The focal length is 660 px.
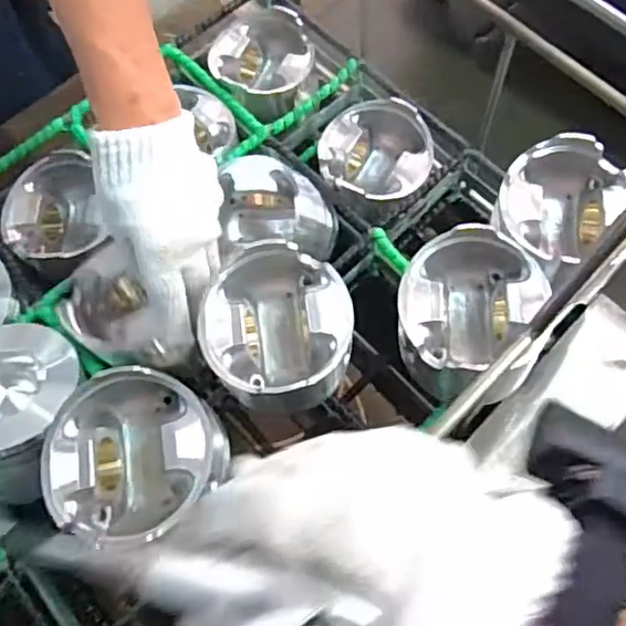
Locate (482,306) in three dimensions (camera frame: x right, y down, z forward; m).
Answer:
(0.140, -0.007, 0.535)

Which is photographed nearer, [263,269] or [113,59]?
[113,59]

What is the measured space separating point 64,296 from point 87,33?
0.784 ft

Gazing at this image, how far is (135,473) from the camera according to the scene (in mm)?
518

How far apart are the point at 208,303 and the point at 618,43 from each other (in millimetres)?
1282

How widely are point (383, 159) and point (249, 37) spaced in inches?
8.11

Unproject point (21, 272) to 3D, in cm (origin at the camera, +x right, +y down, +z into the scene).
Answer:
(-26.7, -4.1, 62.4)

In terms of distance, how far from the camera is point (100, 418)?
20.03 inches

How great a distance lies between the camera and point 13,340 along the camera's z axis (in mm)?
626

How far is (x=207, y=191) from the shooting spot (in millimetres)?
499

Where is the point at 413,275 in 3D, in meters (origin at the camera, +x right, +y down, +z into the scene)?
(0.076, -0.029, 0.491)

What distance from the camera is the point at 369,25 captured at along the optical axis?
1.641 m

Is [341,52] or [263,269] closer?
[263,269]

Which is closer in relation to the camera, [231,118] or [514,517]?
[514,517]

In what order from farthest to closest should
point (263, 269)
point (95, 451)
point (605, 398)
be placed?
1. point (605, 398)
2. point (263, 269)
3. point (95, 451)

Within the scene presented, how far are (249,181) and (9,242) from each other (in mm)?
233

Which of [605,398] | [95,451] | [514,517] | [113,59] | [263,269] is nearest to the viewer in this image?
[514,517]

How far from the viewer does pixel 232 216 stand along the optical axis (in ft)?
2.069

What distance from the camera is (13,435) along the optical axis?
55.9 cm

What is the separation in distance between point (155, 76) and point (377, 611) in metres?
0.366

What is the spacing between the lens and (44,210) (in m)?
0.671

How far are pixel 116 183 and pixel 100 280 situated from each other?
0.155m

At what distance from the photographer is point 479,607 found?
0.239 meters
